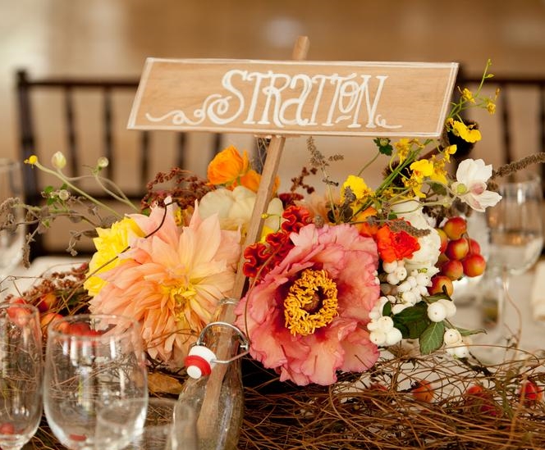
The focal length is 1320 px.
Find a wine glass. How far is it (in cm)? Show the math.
Location: (515, 232)
Edge pixels: (501, 337), (524, 171)
Size in the image = sqrt((524 - 501)**2 + (337 - 171)**2) = 168 px
True size ~ 21.9 cm
Depth = focal length * true size / size in the image = 1320 * 21.9 / 168 = 172.1 cm
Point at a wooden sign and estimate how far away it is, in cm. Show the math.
Location: (294, 97)
Edge pixels: (136, 95), (449, 97)
Size in the image = sqrt((449 - 136)**2 + (97 - 95)**2) = 313 px
True size ~ 29.0 cm
Depth = focal length * true size / size in the image = 1320 * 29.0 / 313 = 122.3 cm
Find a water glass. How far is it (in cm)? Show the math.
Location: (89, 372)
Edge pixels: (61, 443), (114, 316)
Size in the image = sqrt((114 - 61)**2 + (443 - 316)**2) = 138 px
True size ~ 10.8 cm
Depth = focal length * true size / size in the image = 1320 * 10.8 / 138 = 103.3 cm
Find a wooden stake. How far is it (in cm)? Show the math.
Location: (240, 279)
Edge pixels: (203, 436), (305, 36)
Size in the image = sqrt((305 - 203)**2 + (436 - 36)**2) = 413 px
True size ~ 37.9 cm
Depth = focal length * true size / size in the image = 1320 * 37.9 / 413 = 121.1 cm
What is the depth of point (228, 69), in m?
1.25
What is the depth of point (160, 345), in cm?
120.4
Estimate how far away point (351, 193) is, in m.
1.17
